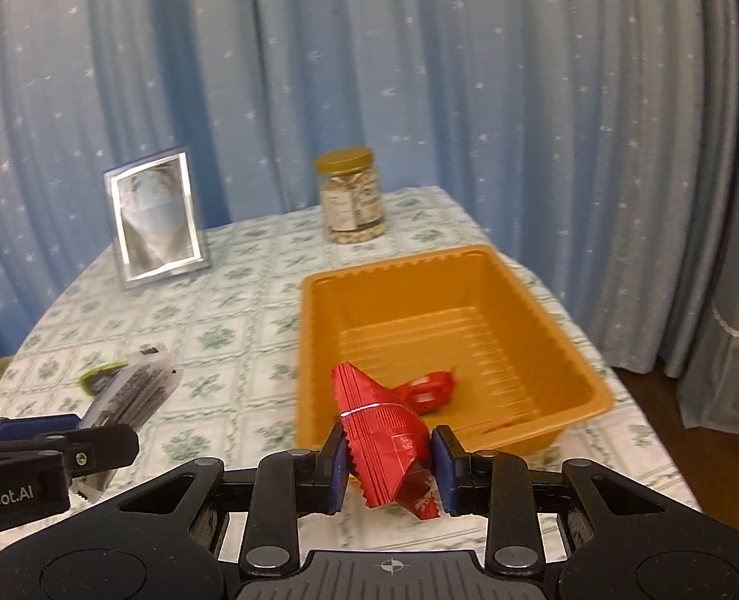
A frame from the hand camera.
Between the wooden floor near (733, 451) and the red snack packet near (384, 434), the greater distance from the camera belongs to the wooden floor.
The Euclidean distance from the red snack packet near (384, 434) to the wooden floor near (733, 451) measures 1490 mm.
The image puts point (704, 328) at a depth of 1039 mm.
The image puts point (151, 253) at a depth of 651 mm.
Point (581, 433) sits 302 mm from the camera.
